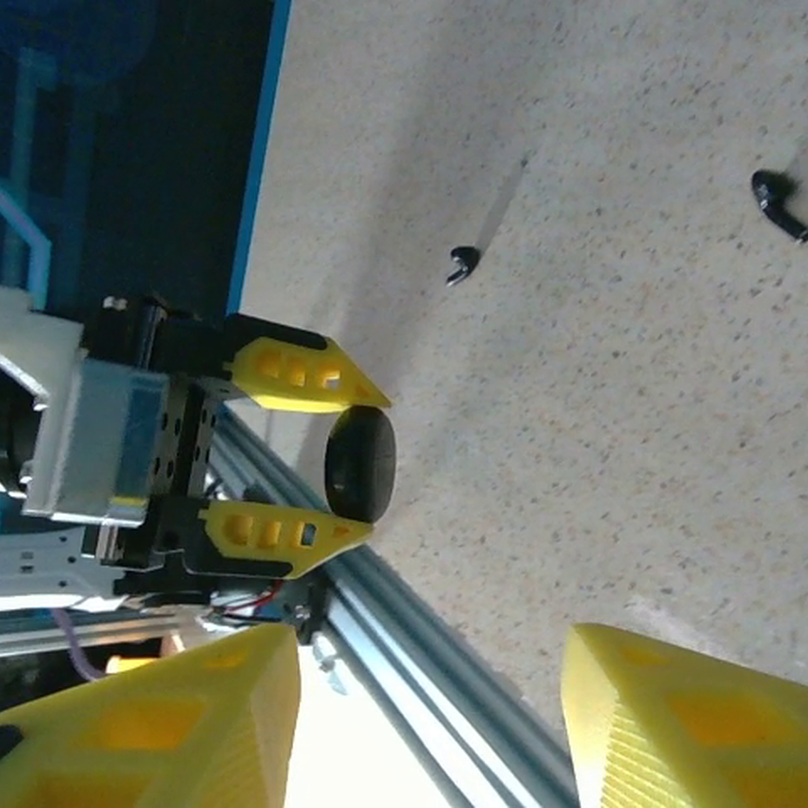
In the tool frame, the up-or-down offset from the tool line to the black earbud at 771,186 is 3.9 cm up.
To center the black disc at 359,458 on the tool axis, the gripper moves 2.5 cm to the left and 5.5 cm down.
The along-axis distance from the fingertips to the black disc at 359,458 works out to 14.8 cm.
